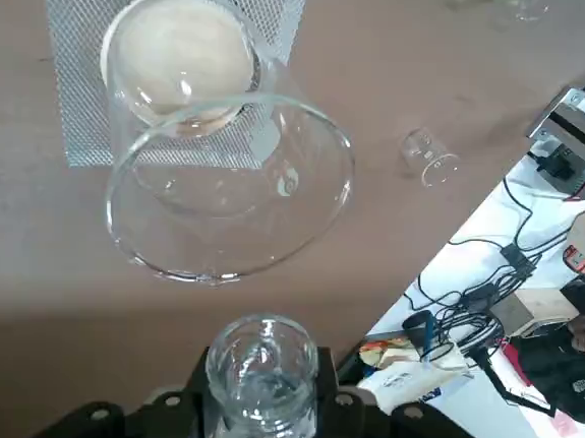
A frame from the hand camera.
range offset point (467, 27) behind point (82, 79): 213 millimeters.
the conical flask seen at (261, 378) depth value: 125 millimeters.
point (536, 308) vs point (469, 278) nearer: Point (469, 278).
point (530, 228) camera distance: 819 millimeters.
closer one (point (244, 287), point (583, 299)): Point (244, 287).
